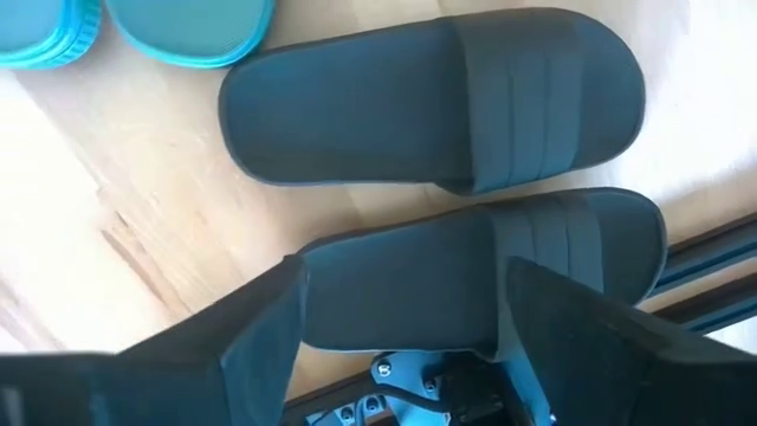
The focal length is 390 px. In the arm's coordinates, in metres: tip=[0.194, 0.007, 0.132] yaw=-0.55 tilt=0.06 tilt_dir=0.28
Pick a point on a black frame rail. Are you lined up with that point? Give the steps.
Black frame rail: at (698, 266)
Spot straight below the gripper: (390, 182)
Error right in the picture ~ 0.230 m
Error up in the picture ~ -0.071 m
Picture right, in the arm's axes = (cos(yaw), sin(yaw)) = (cos(-0.55), sin(-0.55)) = (0.853, -0.523)
Picture up, in the arm's axes = (-sin(yaw), cos(yaw)) = (0.523, 0.853)
Move = error right * picture right + error up * picture up = 0.230 * (0.853, -0.523) + (-0.071) * (0.523, 0.853) = (0.159, -0.181) m
Target = tip + move = (0.194, 0.007) + (0.159, -0.181) = (0.353, -0.174) m
Distance to move = sqrt(0.159**2 + (-0.181)**2) = 0.241 m
Lined up (within 0.02 m)? 0.241 >= 0.02, so no
